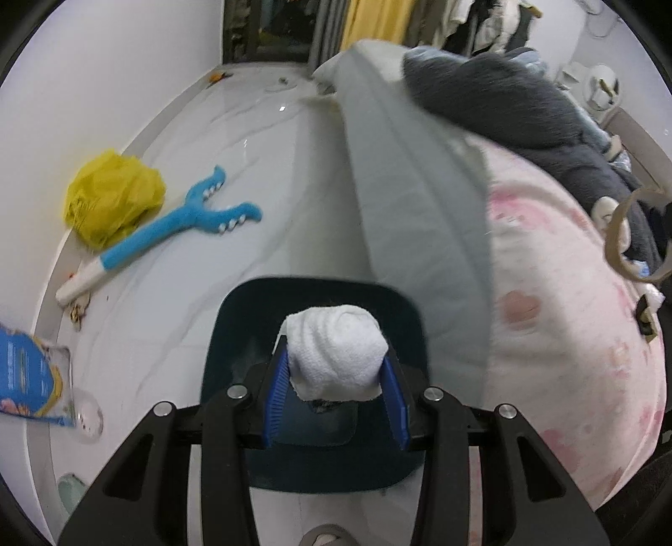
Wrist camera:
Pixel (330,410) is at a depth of 18 inches.
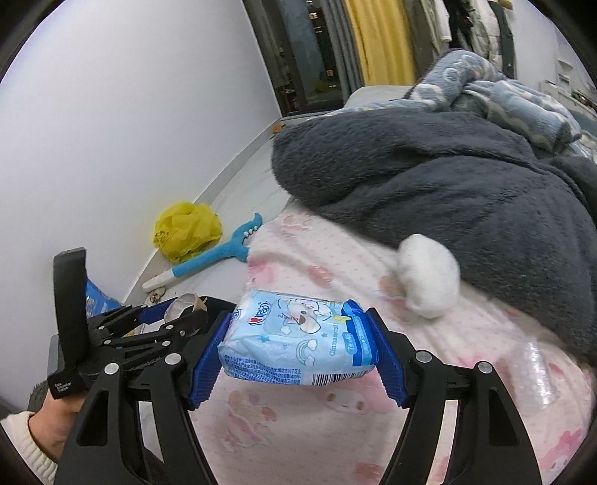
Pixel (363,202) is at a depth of 9 inches.
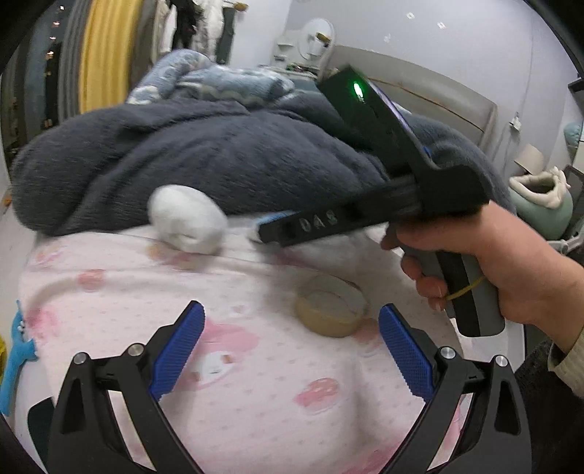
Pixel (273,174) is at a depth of 9 inches.
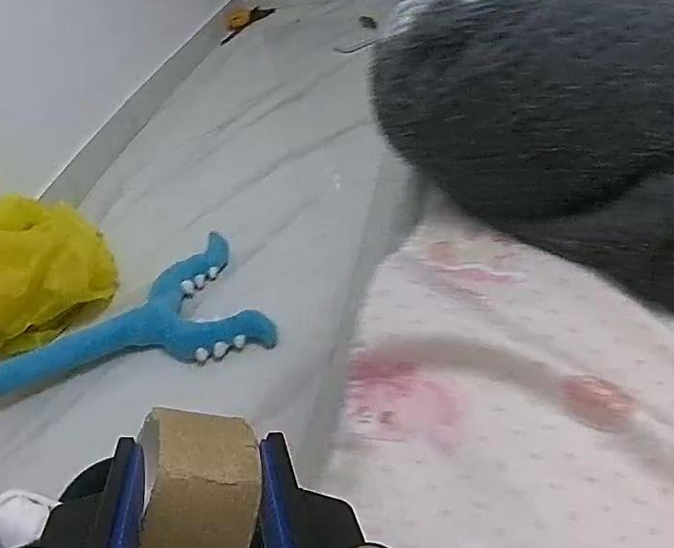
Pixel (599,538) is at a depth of 7 inches.
